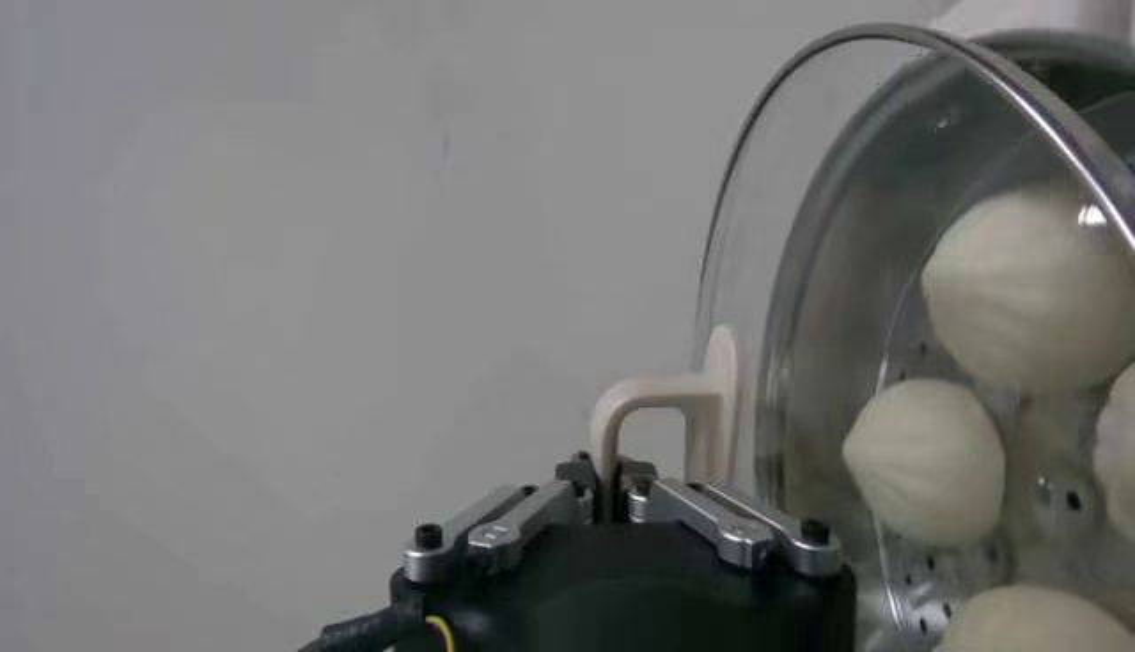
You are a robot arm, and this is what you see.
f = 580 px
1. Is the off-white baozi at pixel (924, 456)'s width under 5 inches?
yes
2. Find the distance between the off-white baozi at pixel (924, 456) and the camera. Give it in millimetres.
250
